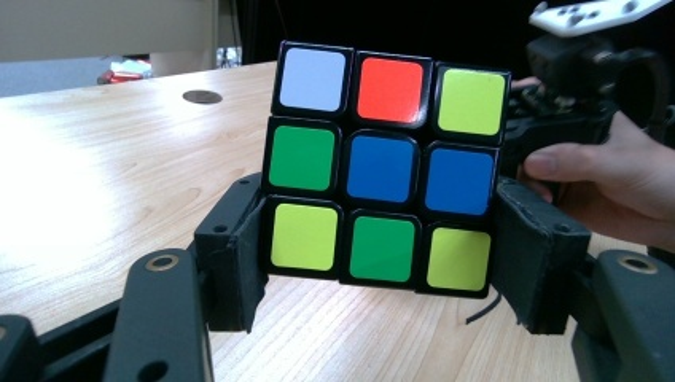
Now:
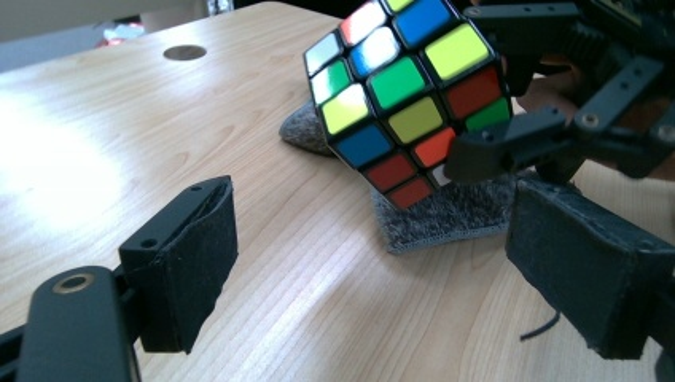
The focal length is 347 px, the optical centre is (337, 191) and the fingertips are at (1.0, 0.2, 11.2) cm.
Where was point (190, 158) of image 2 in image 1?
[202, 193]
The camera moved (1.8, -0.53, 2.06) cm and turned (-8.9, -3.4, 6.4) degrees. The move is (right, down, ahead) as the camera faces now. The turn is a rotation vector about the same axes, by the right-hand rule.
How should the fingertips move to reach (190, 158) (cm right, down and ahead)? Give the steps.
In image 1: (202, 193)
Lens distortion: small
Without the rotation = (202, 193) rotated by (8.9, 3.4, -6.4) degrees = (222, 153)
Shift in x = 222 - 190 = 32 px
Pixels from centre = 222 - 337 = -115 px
Depth = (focal length · move right - pixels from centre · move ahead) / shift = (347 · 1.8 - (-115) · 2.06) / 32 = (624.6 - (-236.9)) / 32 = 861.5 / 32 = 26.9 cm
Right of the camera = (x - centre x) · depth / focal length = (190 - 337) · 26.9 / 347 = -11.4 cm
Down from the camera = (y - centre y) · depth / focal length = (158 - 191) · 26.9 / 347 = -2.6 cm
From the fingertips = (right, down, depth) - fingertips = (-11.4, -2.6, 26.9) - (1.0, 0.2, 11.2) = (-12.4, -2.8, 15.7) cm
Between the fingers? no
